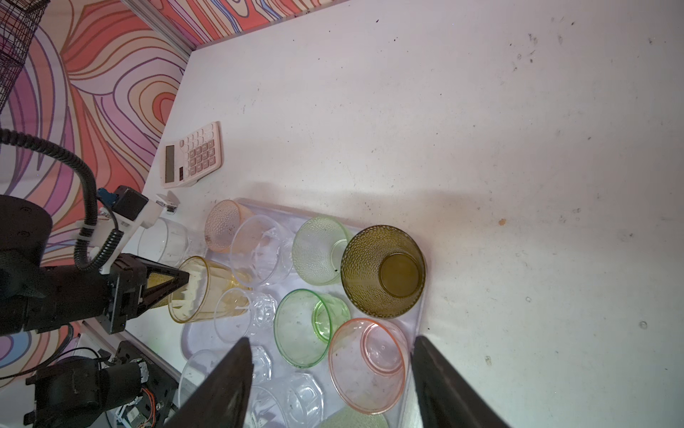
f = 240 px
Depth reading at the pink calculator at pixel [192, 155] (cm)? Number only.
53.4
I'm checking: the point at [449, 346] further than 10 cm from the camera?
Yes.
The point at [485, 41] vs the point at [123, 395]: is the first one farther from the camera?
No.
